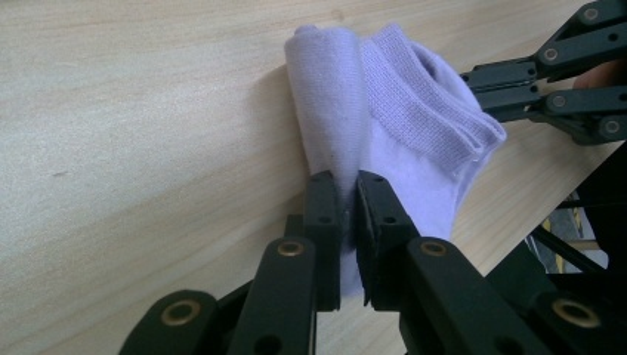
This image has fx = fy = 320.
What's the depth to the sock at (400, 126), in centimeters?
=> 12 centimeters.
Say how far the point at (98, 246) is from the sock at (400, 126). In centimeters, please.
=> 11 centimeters.
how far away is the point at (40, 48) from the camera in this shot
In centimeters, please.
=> 9 centimeters.
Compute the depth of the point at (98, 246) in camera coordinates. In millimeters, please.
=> 96 millimeters.
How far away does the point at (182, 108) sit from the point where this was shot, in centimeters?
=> 11 centimeters.
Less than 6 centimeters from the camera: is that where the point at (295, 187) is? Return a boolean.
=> False
